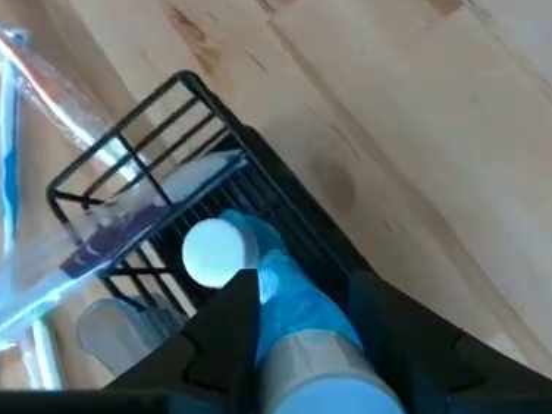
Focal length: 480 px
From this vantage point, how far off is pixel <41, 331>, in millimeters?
272
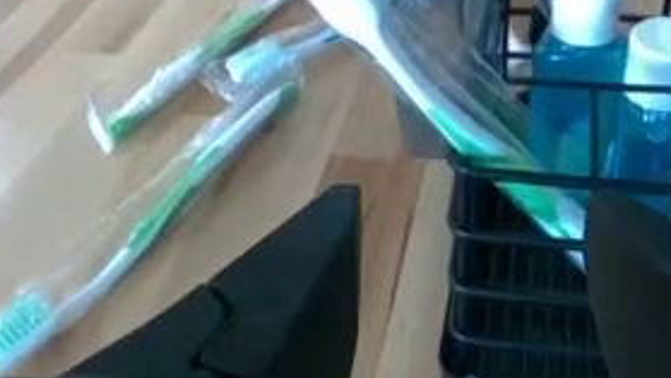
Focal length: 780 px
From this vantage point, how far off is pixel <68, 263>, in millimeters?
316
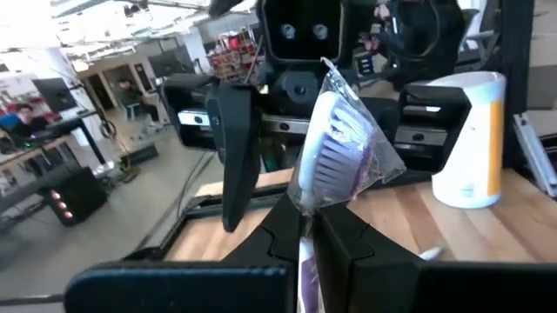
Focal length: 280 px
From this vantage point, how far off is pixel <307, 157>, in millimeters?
93
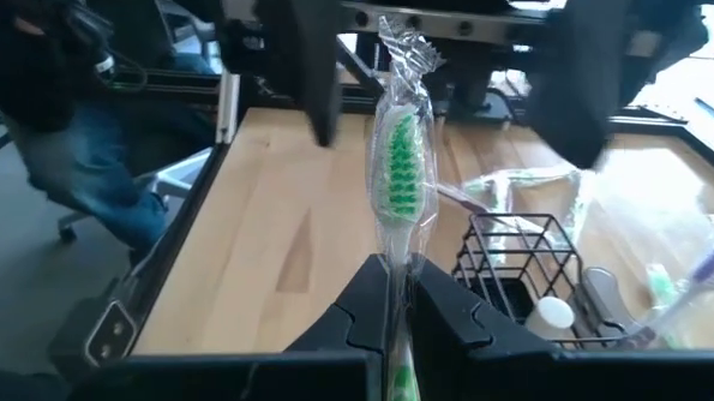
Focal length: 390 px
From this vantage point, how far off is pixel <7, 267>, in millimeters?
1299
